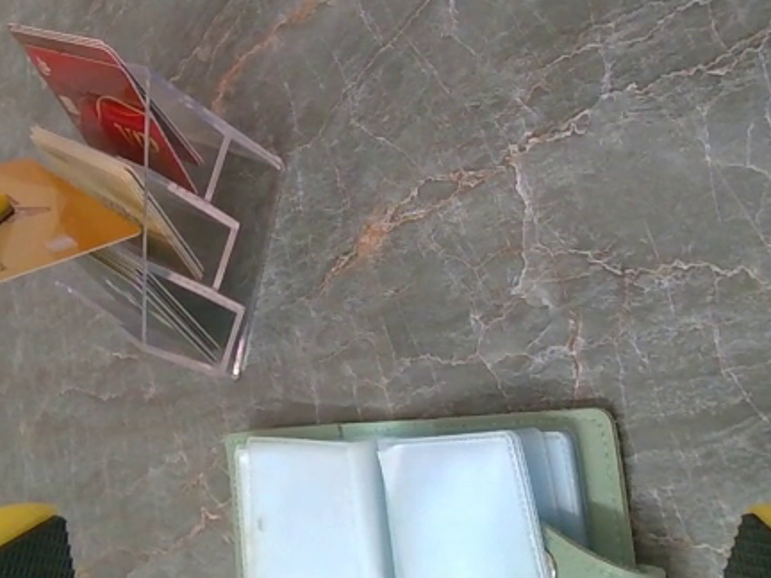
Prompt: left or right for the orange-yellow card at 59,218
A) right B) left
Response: B

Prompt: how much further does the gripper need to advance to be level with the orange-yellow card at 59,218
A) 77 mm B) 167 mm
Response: B

